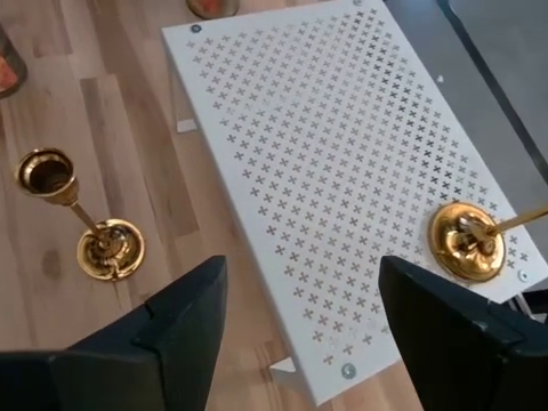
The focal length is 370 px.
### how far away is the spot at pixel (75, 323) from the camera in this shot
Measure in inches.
approximately 14.3 in

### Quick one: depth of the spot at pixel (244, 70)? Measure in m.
approximately 0.318 m

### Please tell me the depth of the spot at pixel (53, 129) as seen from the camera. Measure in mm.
approximately 428 mm

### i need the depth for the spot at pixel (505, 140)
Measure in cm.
approximately 172.4 cm

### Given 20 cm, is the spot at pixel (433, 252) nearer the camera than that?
no

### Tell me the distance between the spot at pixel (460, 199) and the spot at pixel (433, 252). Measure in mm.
approximately 60 mm

